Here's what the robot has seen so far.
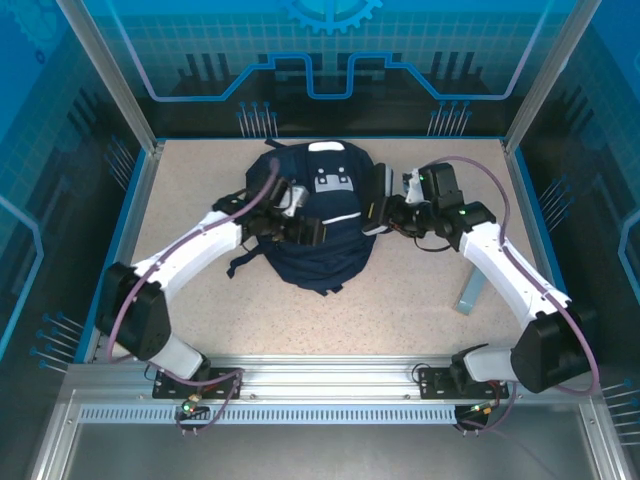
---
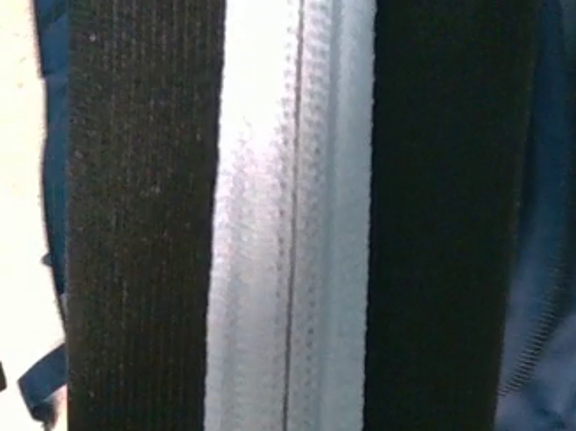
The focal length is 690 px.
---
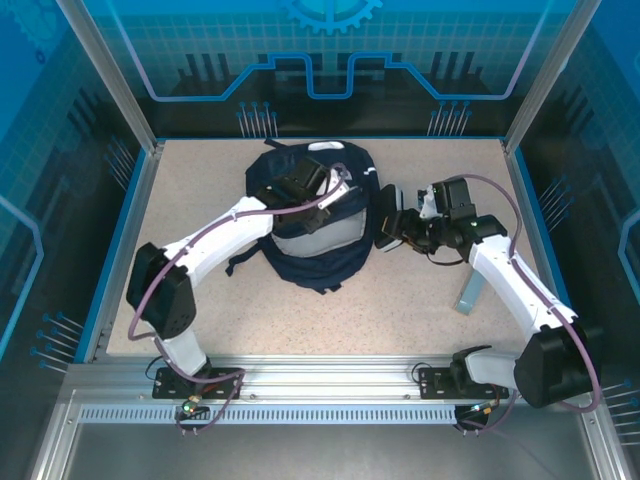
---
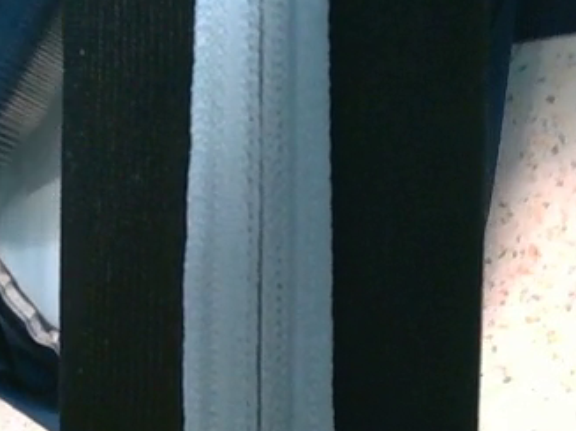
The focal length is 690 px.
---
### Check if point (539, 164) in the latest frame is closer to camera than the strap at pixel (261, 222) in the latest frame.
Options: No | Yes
No

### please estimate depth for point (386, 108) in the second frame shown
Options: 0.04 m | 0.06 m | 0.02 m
0.06 m

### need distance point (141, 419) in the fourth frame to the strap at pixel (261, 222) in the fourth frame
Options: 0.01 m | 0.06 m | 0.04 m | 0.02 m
0.02 m

